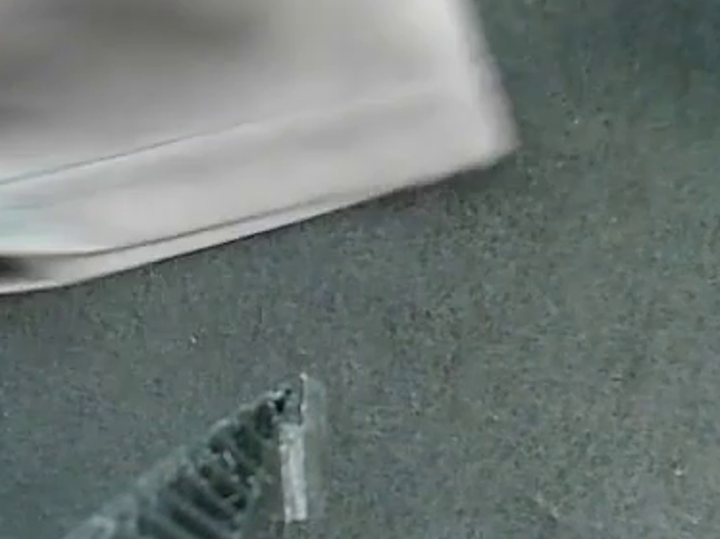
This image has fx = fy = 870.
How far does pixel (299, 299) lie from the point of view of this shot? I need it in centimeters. about 17.4 centimetres
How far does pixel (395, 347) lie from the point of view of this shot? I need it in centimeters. about 17.6 centimetres
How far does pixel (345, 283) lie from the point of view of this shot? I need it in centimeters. about 17.3 centimetres
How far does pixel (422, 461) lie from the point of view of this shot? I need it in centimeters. about 18.0 centimetres
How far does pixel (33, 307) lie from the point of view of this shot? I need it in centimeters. about 17.3 centimetres
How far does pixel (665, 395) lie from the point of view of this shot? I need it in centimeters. about 17.8 centimetres
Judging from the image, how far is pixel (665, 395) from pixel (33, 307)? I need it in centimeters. about 12.8 centimetres
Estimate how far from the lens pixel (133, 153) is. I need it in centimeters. about 16.8 centimetres
